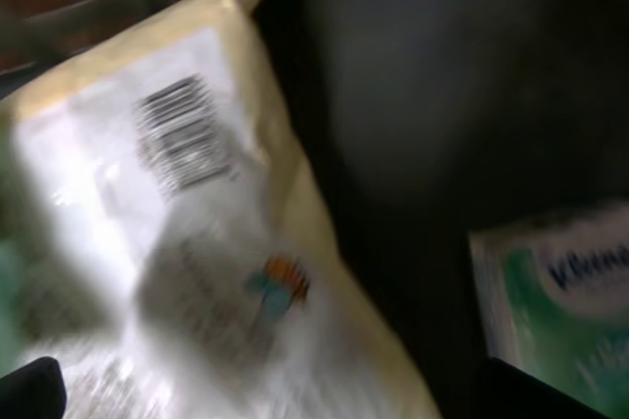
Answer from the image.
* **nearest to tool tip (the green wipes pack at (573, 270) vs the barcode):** barcode
